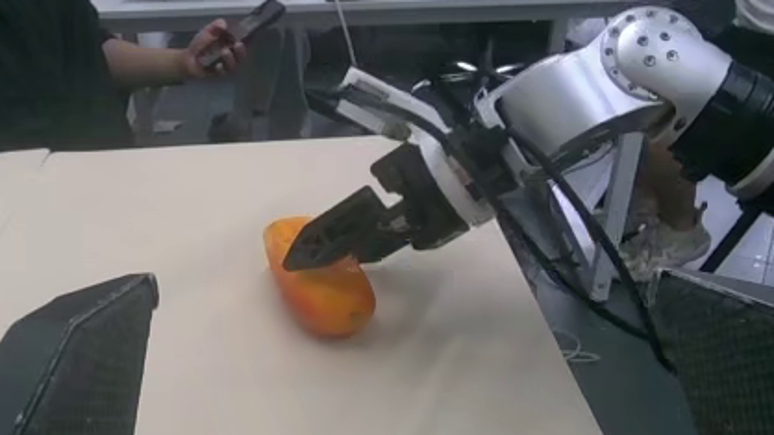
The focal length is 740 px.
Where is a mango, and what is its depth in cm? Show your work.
Location: (326, 297)
Edge pixels: (279, 295), (352, 259)
Apparent span = √((352 - 279)² + (295 - 259)²) = 81 px
Real span ≈ 5.3 cm
Depth = focal length · real span / apparent span = 740 · 5.3 / 81 = 48.4 cm
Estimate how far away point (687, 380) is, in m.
0.094
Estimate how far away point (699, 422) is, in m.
0.092
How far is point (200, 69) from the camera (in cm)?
112.9
